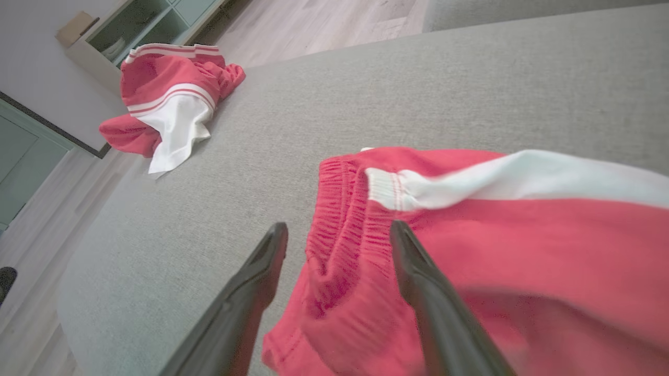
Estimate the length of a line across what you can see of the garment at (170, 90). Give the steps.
Physical size ≈ 18.6 cm
Endpoints: (134, 152), (198, 44)
Size in pixels = √((198 − 134)² + (152 − 44)²) = 126 px
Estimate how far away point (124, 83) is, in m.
0.33
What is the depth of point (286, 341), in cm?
13.4
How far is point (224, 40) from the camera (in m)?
1.79
